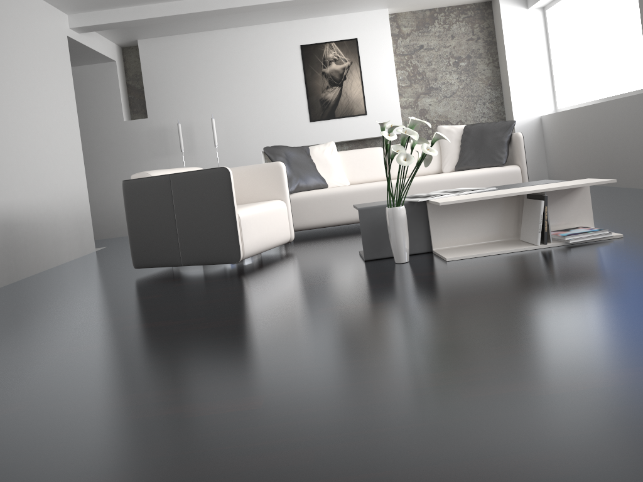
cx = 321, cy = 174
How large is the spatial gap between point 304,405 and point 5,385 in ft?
3.62

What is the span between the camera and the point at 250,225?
3.57 m

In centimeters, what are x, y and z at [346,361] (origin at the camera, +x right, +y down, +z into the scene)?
(8, 56, 164)

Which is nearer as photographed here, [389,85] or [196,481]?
[196,481]

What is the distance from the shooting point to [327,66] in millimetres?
7154

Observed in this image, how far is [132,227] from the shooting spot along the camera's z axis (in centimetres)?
376

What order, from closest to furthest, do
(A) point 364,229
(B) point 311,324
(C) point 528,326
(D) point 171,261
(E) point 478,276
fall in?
(C) point 528,326 → (B) point 311,324 → (E) point 478,276 → (A) point 364,229 → (D) point 171,261

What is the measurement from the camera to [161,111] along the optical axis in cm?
715

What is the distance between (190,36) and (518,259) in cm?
559

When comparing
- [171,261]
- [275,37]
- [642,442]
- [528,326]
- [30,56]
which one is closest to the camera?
[642,442]

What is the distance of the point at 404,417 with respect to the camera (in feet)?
4.09

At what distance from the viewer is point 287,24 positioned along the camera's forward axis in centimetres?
715

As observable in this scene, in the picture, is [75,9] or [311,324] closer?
[311,324]

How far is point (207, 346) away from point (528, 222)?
1.95m

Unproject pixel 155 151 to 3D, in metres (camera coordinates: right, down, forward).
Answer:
(-2.15, -0.30, 7.16)

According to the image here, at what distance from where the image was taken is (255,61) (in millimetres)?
7155

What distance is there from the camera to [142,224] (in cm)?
372

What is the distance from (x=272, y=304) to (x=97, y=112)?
18.3 feet

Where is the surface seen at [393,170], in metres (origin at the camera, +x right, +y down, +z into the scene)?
(0.69, -0.04, 5.33)

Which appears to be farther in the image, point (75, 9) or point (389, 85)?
point (389, 85)

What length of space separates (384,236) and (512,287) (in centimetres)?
108

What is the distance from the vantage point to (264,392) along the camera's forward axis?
1.49 metres

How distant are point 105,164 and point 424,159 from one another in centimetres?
529
